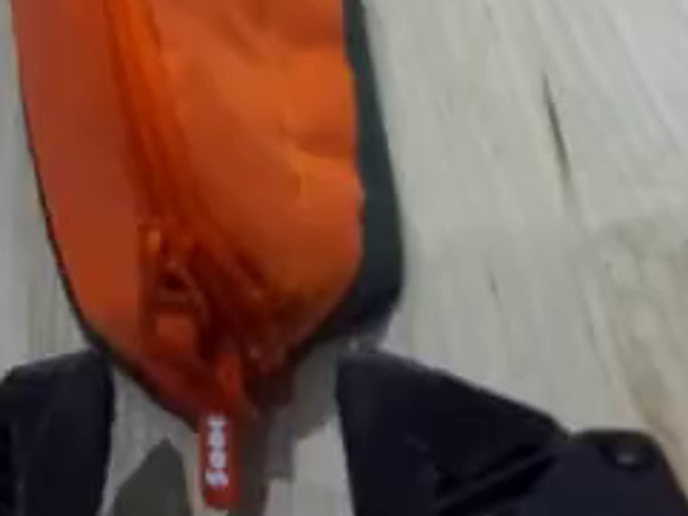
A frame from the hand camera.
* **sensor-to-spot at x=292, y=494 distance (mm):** 228
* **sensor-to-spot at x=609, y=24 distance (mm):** 274
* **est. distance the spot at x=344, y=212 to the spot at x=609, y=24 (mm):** 100
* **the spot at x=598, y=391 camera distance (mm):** 231
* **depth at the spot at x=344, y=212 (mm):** 217
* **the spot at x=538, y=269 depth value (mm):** 246
